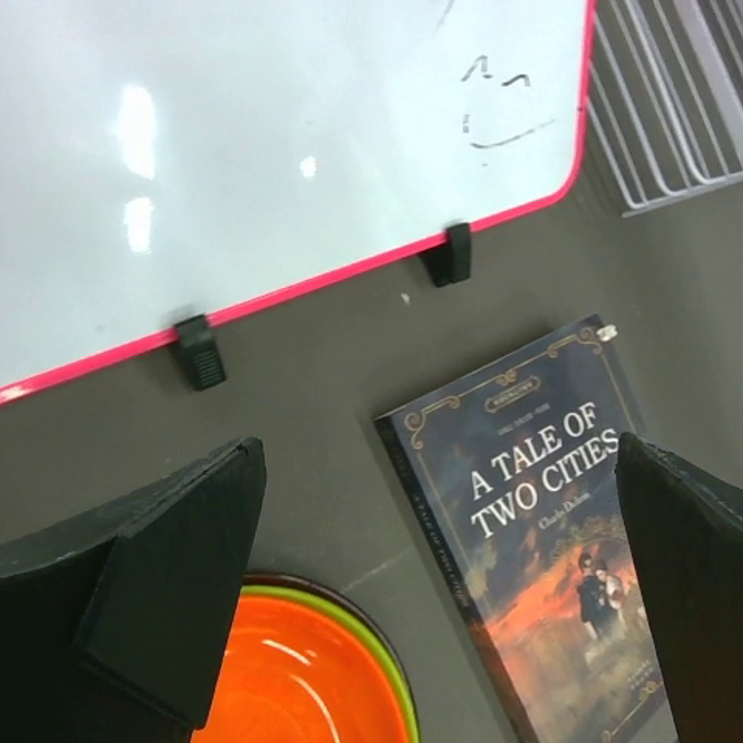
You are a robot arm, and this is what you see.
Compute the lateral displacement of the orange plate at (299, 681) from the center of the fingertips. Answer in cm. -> 5.4 centimeters to the left.
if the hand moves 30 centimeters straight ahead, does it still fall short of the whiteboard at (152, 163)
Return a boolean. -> False
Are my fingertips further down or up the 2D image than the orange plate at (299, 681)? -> Up.
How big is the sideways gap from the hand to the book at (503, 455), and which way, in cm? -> 3.4 centimeters to the right.
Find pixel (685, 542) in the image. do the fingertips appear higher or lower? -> Higher.
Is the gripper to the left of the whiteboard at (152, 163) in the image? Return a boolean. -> False
